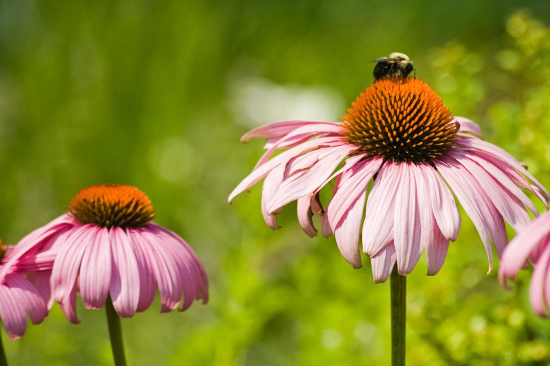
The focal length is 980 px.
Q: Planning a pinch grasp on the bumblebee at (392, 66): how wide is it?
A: approximately 0.8 cm
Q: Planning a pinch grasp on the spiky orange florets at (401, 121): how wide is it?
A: approximately 3.4 cm
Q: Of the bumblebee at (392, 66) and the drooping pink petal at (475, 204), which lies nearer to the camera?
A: the drooping pink petal
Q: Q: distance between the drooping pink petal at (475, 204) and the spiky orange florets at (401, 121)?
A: approximately 4.5 cm
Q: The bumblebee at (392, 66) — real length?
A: approximately 1.4 cm
